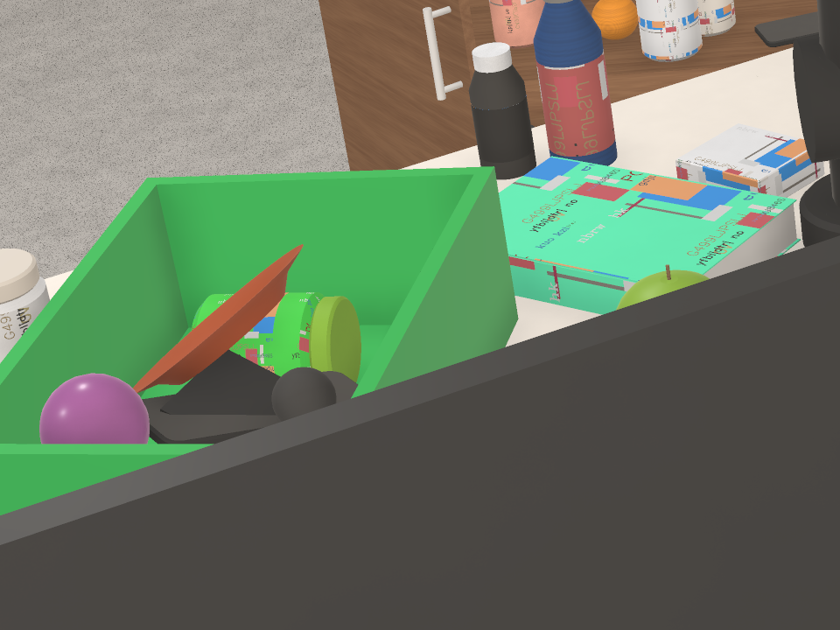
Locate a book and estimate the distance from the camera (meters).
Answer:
[630,231], 1.872 meters

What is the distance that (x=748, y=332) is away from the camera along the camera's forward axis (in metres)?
0.993

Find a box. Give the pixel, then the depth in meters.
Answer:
(751, 162), 1.958 meters

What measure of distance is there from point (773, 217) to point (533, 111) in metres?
2.107

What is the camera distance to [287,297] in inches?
69.41

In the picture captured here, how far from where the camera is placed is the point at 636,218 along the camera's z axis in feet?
6.199

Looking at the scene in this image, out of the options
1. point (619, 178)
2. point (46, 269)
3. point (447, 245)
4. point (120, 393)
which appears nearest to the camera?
point (120, 393)

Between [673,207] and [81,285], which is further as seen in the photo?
[673,207]

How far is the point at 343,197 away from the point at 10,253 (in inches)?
9.52

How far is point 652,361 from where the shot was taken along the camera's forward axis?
0.981 metres

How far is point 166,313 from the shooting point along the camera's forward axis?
73.82 inches

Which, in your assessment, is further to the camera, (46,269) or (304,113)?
(304,113)

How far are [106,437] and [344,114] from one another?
83.81 inches

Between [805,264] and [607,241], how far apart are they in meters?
0.865

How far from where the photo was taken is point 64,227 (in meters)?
3.940

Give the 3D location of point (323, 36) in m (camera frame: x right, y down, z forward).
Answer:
(-0.167, -0.481, 4.485)

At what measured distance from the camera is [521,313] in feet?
6.092

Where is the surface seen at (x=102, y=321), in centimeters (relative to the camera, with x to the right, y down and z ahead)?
(-21.6, 0.4, 176.9)

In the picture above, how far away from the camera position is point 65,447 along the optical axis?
1.536 metres
